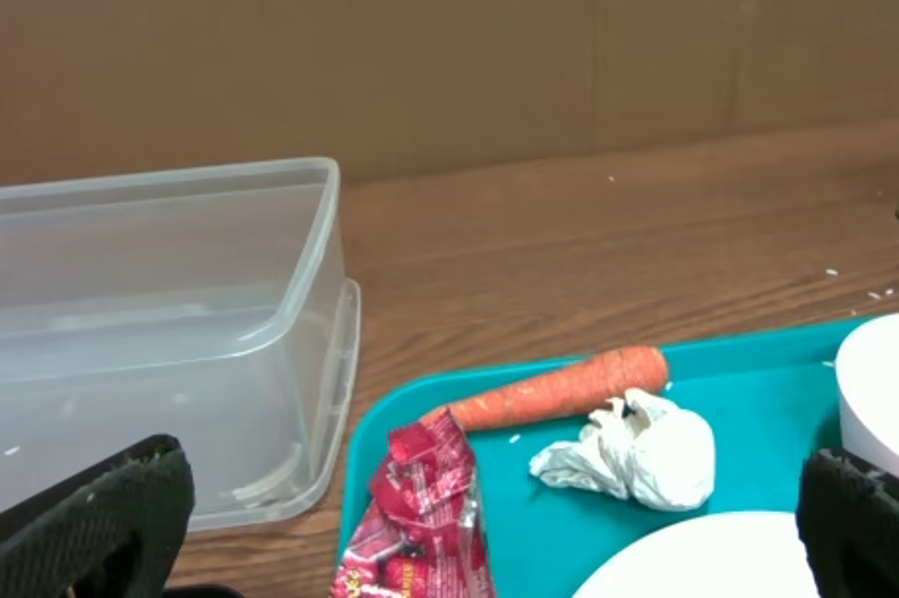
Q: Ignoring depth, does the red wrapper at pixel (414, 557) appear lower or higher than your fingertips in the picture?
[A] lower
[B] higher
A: A
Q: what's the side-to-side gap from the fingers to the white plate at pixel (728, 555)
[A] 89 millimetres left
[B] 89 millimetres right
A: B
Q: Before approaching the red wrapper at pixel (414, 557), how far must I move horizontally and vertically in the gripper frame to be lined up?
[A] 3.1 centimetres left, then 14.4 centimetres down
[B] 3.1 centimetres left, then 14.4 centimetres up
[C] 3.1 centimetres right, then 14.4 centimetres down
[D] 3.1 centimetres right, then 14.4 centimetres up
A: A
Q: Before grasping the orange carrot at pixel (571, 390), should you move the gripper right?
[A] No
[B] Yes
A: B
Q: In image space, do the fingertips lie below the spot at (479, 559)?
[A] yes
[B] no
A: B
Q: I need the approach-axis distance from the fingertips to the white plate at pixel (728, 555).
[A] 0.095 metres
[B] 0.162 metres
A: A
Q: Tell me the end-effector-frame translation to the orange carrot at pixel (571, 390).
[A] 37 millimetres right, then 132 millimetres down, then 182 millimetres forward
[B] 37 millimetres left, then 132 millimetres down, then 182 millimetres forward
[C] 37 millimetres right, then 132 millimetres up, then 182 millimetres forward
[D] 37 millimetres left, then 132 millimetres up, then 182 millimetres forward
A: A
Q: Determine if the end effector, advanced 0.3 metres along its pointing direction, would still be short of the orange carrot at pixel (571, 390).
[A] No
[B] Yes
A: A
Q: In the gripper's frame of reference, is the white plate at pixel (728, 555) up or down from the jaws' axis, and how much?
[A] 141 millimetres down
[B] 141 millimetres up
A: A
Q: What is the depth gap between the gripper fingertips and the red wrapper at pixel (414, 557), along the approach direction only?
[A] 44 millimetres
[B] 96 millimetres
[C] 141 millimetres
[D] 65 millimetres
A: B
